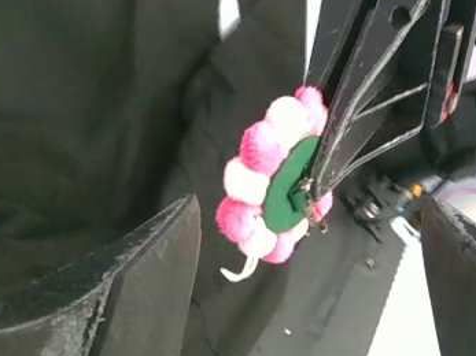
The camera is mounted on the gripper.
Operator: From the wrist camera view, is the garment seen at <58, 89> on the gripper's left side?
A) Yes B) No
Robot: A
